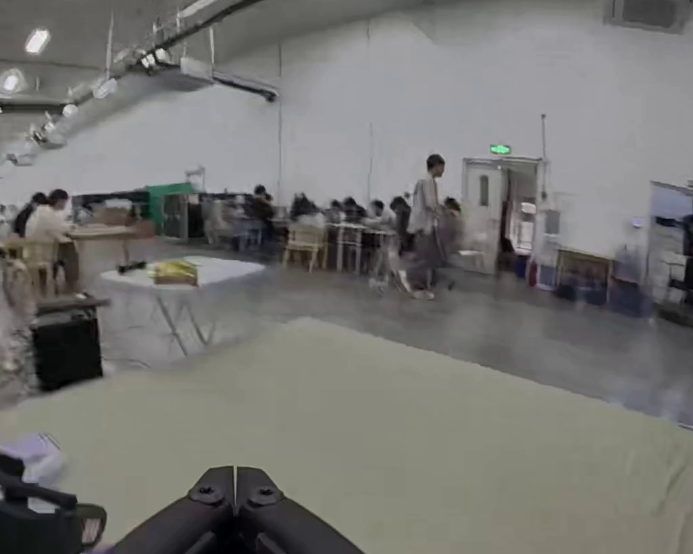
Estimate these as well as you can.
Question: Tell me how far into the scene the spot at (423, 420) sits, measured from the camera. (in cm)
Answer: 97.4 centimetres

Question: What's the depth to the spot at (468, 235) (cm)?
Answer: 687.2 centimetres

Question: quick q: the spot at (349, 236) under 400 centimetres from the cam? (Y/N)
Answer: N

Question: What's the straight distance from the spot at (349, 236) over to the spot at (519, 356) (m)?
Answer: 3.362 metres

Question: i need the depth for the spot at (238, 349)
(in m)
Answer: 1.333 metres

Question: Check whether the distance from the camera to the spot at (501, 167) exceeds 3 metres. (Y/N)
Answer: Y

